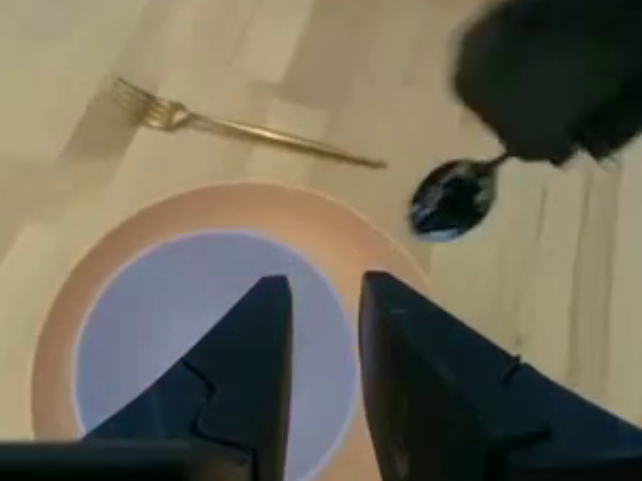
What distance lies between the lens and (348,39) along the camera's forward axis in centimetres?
58.0

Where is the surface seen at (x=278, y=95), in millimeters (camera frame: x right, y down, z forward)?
(-35, -116, 546)

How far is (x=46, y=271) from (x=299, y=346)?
18.7 cm

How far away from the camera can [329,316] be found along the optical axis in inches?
15.55

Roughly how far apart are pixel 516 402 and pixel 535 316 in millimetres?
424

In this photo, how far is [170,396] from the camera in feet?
0.223

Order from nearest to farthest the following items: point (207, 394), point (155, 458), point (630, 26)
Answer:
point (155, 458)
point (207, 394)
point (630, 26)

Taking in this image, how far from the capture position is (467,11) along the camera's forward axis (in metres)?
0.602

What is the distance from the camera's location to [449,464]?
2.72 inches

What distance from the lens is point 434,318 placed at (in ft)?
0.293

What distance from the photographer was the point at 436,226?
34.9 cm

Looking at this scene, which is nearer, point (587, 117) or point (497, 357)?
point (497, 357)

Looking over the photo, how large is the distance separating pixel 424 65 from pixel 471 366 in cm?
52.2

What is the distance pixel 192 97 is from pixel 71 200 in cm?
12.6

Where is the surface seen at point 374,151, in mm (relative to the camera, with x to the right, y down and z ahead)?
(39, -68, 527)

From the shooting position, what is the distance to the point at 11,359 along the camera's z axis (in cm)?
43.2

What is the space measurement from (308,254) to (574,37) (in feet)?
0.885

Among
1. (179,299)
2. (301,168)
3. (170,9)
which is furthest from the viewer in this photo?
(170,9)

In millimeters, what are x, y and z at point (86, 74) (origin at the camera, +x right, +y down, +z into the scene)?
(-193, -137, 546)

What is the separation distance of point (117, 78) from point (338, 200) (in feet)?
0.720

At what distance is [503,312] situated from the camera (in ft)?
1.551

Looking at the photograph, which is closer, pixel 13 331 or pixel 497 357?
pixel 497 357

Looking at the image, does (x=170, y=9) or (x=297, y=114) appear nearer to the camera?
(x=297, y=114)
